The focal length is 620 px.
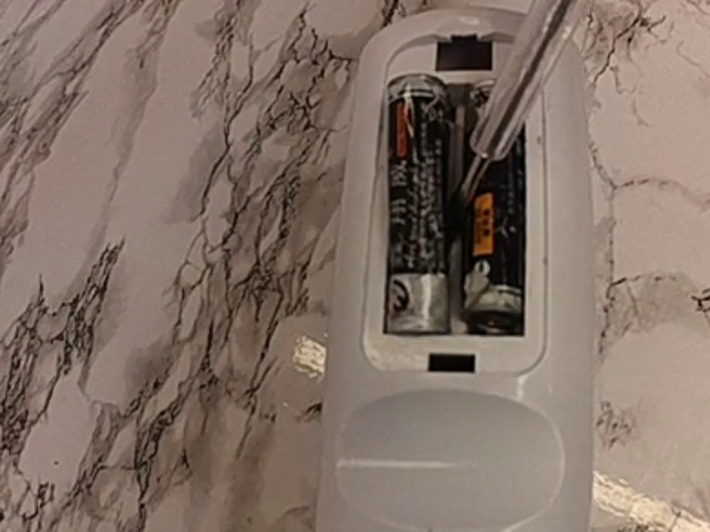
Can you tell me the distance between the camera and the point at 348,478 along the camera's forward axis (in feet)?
0.281

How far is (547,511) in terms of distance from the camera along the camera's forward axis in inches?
3.05

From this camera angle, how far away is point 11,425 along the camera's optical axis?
27.7 centimetres

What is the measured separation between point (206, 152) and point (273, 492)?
0.164m

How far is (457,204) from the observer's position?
0.096m

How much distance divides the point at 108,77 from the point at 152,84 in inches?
1.60

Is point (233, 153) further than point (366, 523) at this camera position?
Yes

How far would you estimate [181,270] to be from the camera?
0.274 m

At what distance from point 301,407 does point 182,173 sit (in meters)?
0.134

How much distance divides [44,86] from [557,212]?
1.251 ft

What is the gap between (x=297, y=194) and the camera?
0.269 metres

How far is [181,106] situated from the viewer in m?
0.313

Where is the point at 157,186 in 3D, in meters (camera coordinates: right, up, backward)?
(-0.099, 0.040, -0.297)

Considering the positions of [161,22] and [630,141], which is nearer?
[630,141]

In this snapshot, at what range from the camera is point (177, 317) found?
0.870 ft

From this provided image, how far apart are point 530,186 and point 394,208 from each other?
2.2 cm

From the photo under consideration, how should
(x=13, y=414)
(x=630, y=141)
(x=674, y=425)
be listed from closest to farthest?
(x=674, y=425), (x=630, y=141), (x=13, y=414)

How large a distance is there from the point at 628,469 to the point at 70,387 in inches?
9.73

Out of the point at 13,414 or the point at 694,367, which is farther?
the point at 13,414

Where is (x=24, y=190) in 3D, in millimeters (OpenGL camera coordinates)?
(-199, 49, -335)

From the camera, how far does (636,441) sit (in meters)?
0.190

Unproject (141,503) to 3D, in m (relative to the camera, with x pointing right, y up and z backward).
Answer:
(-0.094, -0.098, -0.239)

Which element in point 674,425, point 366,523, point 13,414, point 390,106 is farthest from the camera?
point 13,414
